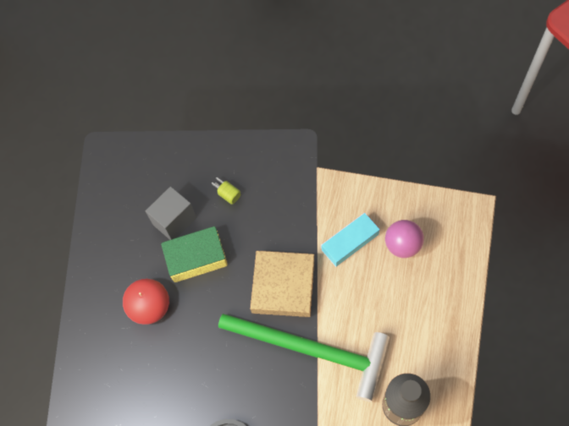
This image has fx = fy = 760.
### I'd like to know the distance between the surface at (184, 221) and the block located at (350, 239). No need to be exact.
approx. 1 foot

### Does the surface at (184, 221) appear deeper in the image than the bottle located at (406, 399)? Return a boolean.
true

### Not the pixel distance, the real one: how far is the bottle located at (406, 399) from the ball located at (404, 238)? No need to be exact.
approx. 1 foot

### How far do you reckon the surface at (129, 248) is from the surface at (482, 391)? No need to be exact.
approx. 4 feet

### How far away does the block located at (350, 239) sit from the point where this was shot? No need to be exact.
approx. 4 feet

